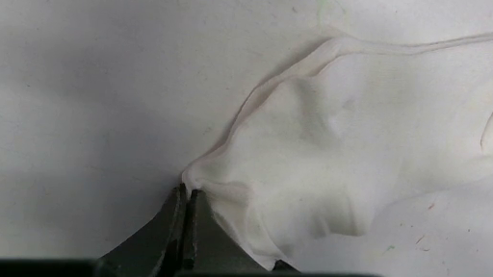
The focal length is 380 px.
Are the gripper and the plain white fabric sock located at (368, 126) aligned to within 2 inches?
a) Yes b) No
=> b) No
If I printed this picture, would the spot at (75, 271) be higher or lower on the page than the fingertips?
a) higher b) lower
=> b) lower
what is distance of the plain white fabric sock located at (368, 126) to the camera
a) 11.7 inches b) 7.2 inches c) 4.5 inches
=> b) 7.2 inches
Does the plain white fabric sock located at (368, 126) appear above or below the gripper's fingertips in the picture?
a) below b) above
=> b) above
